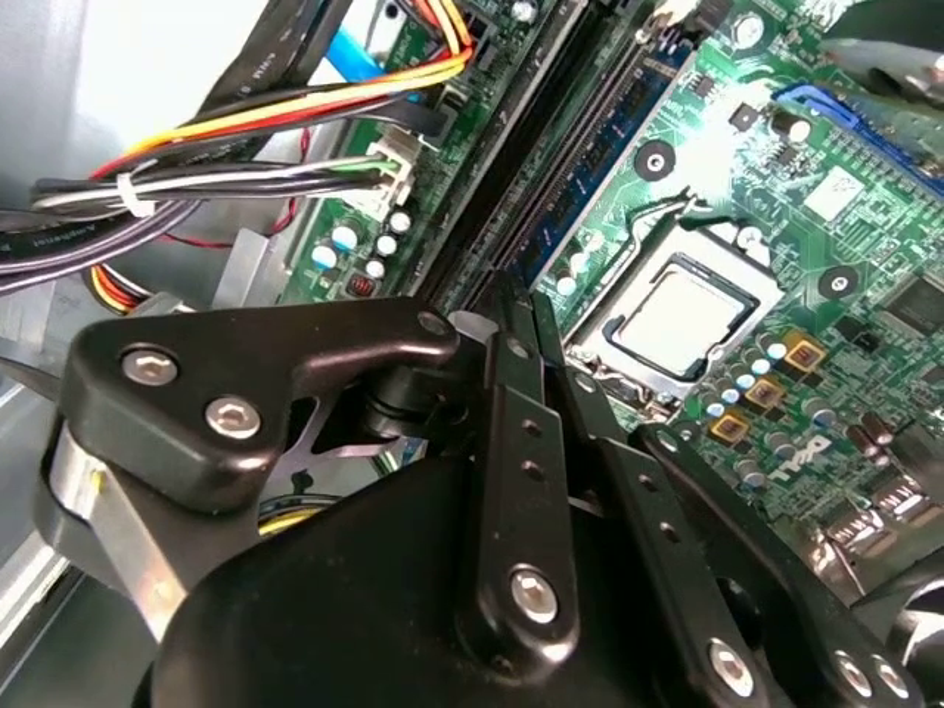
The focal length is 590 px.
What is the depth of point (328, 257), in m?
0.185
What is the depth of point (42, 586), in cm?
16.6
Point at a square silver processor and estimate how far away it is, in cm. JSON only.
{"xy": [686, 301], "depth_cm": 18.9}
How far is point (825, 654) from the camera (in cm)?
8.2
